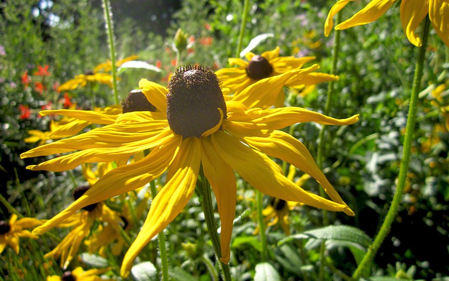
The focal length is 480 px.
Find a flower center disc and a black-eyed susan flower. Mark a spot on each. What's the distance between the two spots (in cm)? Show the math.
Flower center disc: at (194, 101), depth ~ 14.8 cm
Black-eyed susan flower: at (192, 147), depth ~ 14.1 cm
Offset in the image plane ~ 1.4 cm
Depth offset = 14.8 - 14.1 = 0.7 cm
Straight-line distance = sqrt(offset in the image plane**2 + depth offset**2) = sqrt(1.4**2 + 0.7**2) = 1.6 cm
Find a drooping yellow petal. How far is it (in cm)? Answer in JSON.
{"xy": [121, 180], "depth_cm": 12.6}
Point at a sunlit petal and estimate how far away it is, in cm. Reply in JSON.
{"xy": [168, 198], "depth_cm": 12.1}
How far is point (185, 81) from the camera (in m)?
0.151
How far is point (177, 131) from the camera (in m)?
0.146
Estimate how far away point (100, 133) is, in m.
0.143
